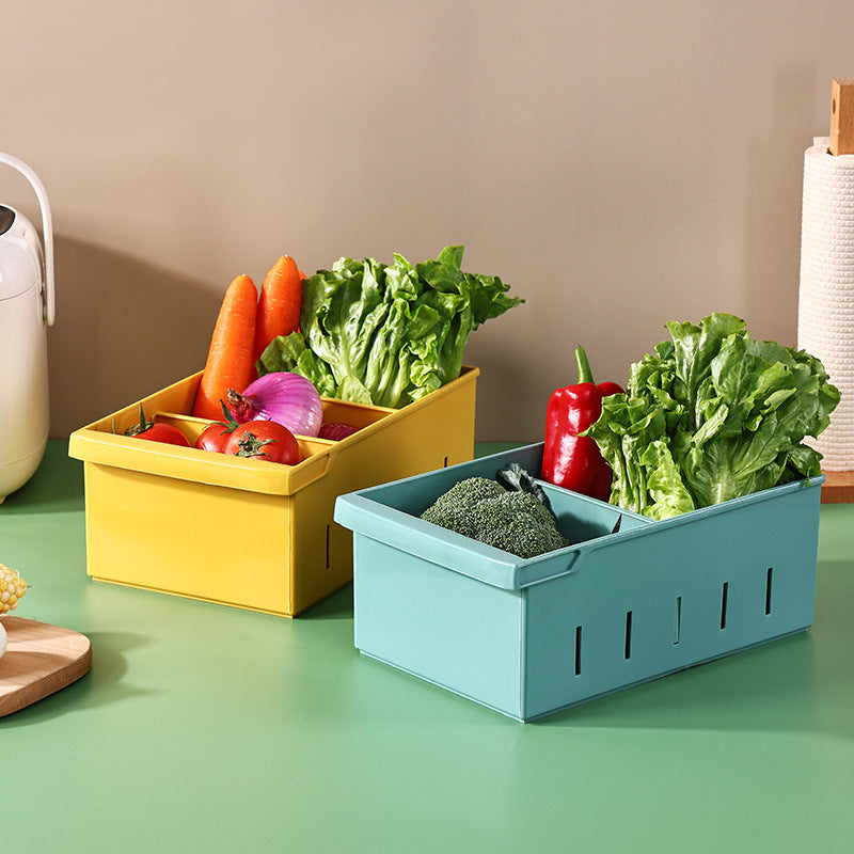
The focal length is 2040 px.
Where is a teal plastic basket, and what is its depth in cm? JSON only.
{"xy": [573, 588], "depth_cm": 127.2}
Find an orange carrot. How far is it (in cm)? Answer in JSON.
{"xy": [230, 349], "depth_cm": 160.5}
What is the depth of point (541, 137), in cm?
176.3
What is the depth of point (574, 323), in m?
1.81
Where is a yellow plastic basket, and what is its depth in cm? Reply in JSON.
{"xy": [251, 497], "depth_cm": 141.1}
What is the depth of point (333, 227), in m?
1.79
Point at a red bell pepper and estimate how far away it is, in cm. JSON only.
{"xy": [567, 441], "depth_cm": 142.6}
